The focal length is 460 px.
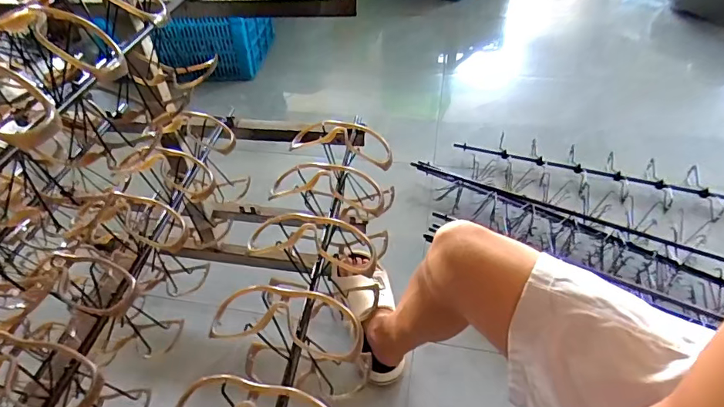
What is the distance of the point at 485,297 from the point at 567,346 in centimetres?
9.1

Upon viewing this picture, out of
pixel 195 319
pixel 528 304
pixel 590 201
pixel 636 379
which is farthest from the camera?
pixel 590 201

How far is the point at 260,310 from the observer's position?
42.53 inches

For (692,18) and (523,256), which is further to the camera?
(692,18)

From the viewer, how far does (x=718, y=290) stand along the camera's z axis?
3.173ft

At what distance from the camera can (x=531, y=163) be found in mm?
1415

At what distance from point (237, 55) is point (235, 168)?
1205 mm

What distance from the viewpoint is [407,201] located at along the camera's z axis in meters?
1.41

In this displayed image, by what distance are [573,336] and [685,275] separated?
2.281 feet

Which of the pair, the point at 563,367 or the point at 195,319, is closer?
the point at 563,367

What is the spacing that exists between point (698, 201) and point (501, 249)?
1009 millimetres

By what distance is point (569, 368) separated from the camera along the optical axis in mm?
479

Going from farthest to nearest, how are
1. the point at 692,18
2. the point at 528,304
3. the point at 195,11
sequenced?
the point at 692,18
the point at 195,11
the point at 528,304

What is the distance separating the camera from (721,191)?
1.28 meters

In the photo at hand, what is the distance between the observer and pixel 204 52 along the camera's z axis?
2.39 m

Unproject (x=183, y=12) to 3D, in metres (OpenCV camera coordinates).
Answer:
(-0.276, -0.295, 0.682)

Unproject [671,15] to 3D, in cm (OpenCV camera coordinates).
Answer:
(142.9, -88.0, 222.2)

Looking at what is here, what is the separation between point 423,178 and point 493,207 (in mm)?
257

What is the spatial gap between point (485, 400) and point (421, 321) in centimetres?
34.3

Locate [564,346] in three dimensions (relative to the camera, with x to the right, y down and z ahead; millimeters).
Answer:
(201, 143, 483)

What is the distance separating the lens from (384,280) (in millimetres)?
941

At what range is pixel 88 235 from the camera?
0.61 metres

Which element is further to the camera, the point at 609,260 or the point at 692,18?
the point at 692,18
